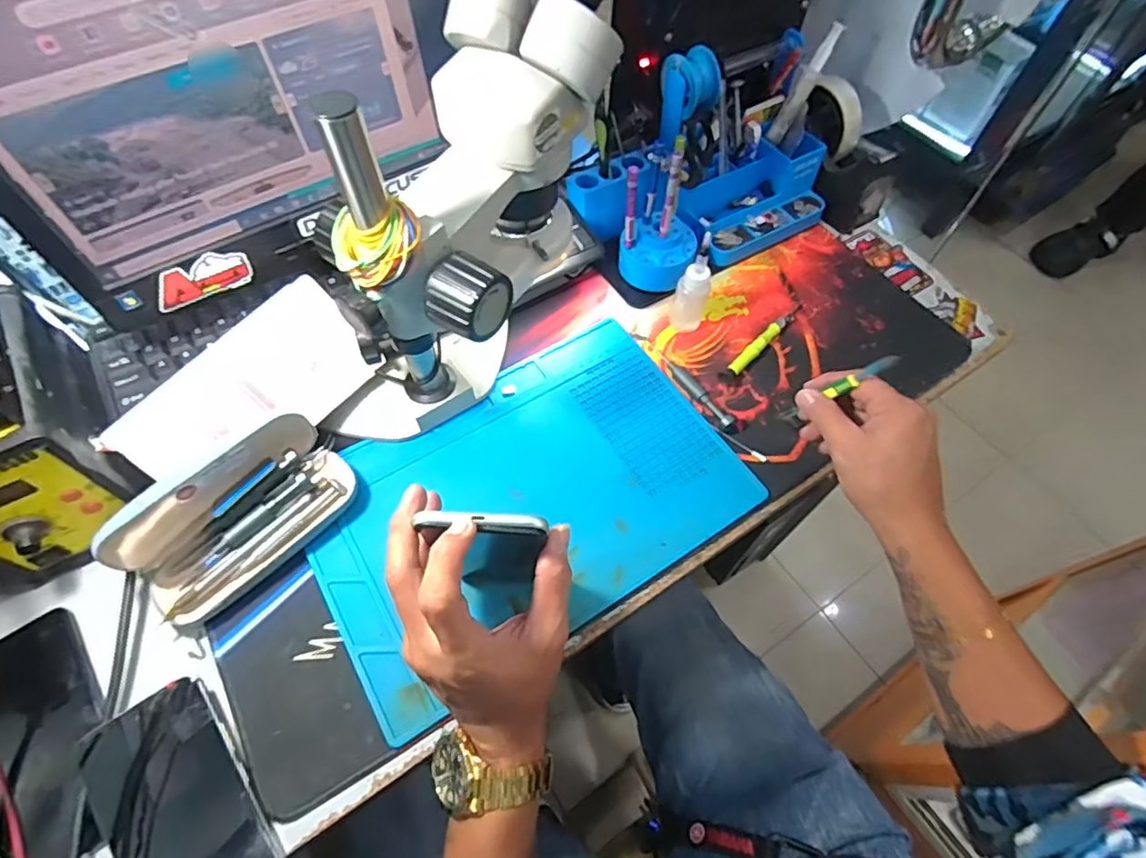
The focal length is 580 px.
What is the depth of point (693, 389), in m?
0.531
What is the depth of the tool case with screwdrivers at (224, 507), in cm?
43.6
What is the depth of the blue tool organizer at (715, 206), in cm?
58.8
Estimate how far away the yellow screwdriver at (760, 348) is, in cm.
55.9
